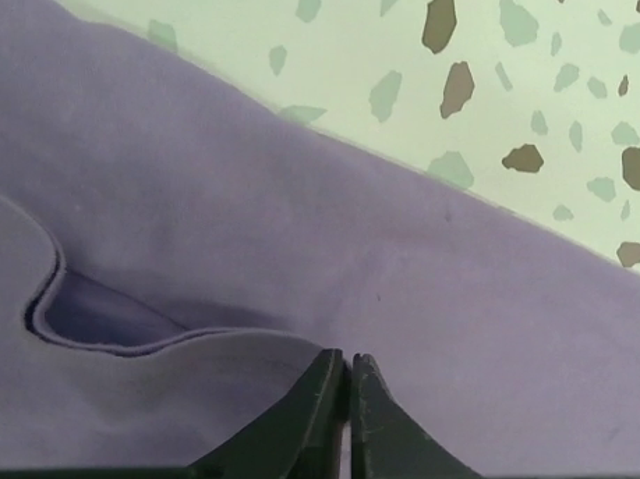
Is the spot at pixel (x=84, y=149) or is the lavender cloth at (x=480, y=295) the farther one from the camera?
The lavender cloth at (x=480, y=295).
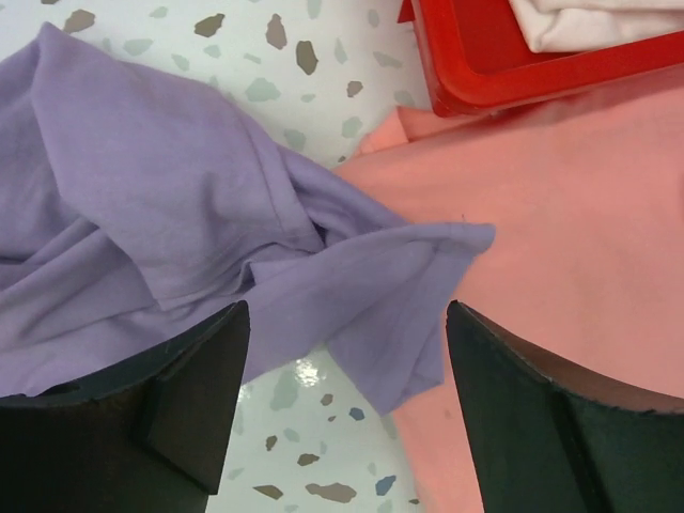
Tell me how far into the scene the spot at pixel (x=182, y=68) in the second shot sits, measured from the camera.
Approx. 25.0 centimeters.
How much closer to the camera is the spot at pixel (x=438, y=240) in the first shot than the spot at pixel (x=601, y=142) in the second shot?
3.6 centimeters.
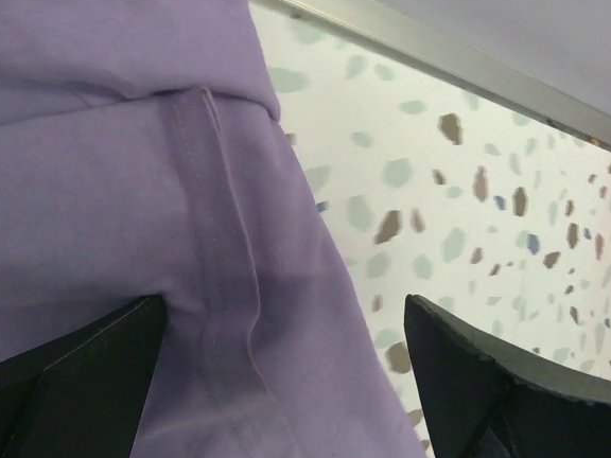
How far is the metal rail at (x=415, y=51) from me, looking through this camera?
Approx. 20.8 centimeters.
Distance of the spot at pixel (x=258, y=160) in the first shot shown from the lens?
Approx. 16.4 centimeters.
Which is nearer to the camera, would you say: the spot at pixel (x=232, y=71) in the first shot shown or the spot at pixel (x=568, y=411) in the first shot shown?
The spot at pixel (x=232, y=71) in the first shot shown.
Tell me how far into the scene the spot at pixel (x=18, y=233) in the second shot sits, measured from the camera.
Approx. 21.9 centimeters.
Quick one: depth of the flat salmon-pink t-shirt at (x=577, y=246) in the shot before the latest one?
Approx. 23.0 centimeters.
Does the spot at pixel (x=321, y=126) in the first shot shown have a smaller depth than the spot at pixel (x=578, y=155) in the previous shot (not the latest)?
Yes.
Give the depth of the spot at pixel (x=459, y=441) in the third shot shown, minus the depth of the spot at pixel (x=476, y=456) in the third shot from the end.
-11.9 centimeters.
